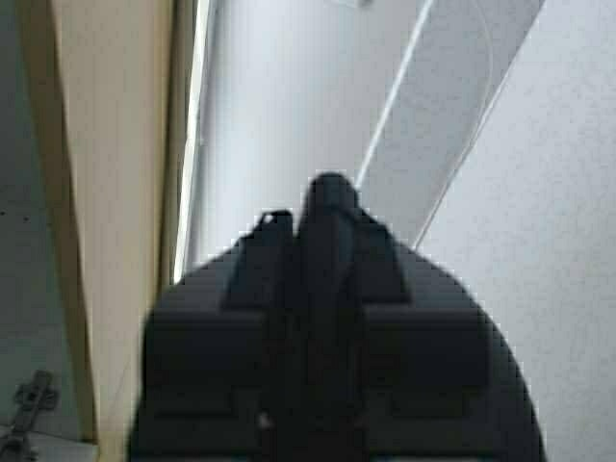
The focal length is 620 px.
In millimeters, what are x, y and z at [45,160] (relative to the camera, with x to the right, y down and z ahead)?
(-177, -34, 376)

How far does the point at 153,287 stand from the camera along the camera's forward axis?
902mm

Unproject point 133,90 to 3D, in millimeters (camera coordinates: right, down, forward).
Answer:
(-165, -103, 505)

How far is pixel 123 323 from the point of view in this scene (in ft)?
2.33

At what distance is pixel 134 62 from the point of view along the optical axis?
19.03 inches

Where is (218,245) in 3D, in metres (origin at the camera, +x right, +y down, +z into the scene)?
(-0.183, 0.048, 0.975)

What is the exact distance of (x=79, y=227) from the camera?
429mm

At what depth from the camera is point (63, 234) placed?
1.425ft

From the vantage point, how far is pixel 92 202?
17.84 inches

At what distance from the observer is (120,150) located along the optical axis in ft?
1.66

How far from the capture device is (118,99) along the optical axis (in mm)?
463

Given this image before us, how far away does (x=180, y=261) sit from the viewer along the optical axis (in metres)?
0.91
